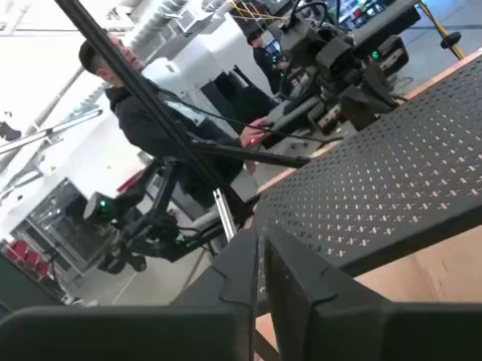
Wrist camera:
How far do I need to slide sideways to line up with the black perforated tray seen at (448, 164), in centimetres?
13.0 cm to the right, more or less.

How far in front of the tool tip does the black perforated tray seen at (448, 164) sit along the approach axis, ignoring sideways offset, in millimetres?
Close to 104 mm.

